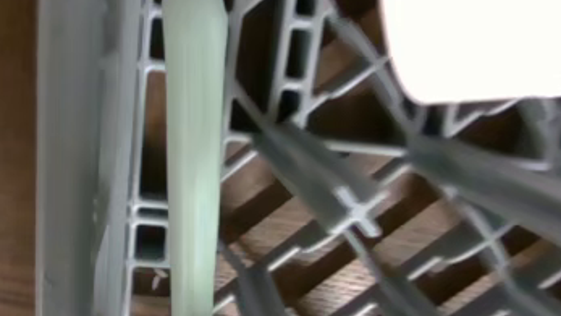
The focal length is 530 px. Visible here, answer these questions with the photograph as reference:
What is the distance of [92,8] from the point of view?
78 millimetres

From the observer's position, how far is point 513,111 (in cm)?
20.1

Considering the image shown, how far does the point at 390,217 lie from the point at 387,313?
0.039 meters

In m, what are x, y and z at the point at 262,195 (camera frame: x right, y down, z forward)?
(-0.007, 0.014, 0.198)

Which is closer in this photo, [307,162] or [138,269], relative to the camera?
[307,162]

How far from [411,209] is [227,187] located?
0.073 meters

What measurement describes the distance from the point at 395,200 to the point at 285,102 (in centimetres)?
6.3

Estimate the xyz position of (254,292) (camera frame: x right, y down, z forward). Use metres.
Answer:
(-0.009, 0.045, 0.173)

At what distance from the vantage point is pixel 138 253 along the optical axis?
178 millimetres

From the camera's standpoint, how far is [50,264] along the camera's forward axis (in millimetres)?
84

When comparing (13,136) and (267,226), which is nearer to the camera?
(13,136)

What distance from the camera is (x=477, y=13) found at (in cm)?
10.0

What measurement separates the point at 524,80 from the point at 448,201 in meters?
0.102

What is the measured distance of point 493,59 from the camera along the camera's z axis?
111mm

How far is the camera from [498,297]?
218 mm

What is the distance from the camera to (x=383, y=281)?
0.200 metres

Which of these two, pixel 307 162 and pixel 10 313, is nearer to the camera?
pixel 307 162
